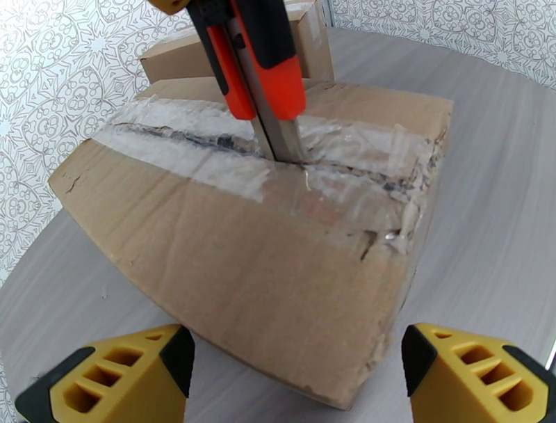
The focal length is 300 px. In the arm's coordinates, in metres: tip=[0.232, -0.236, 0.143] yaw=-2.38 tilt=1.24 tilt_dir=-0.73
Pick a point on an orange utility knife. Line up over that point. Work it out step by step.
Orange utility knife: pixel (260, 62)
Going straight down, the gripper lands at: (302, 345)
Error right in the picture ≈ 0.001 m
Error up in the picture ≈ 0.057 m
Picture right, in the arm's axes = (cos(yaw), sin(yaw)) = (cos(-2.38), sin(-2.38)) = (-0.724, -0.690)
Picture up, in the arm's axes = (-sin(yaw), cos(yaw)) = (0.690, -0.724)
Move = error right · picture right + error up · picture up = 0.001 · (-0.724, -0.690) + 0.057 · (0.690, -0.724) = (0.039, -0.042) m
Goal = tip + move = (0.232, -0.236) + (0.039, -0.042) = (0.271, -0.278) m
Length of the move = √(0.039² + (-0.042)²) = 0.057 m
Lined up to begin with (within 0.02 m)? 0.057 ≥ 0.02, so no
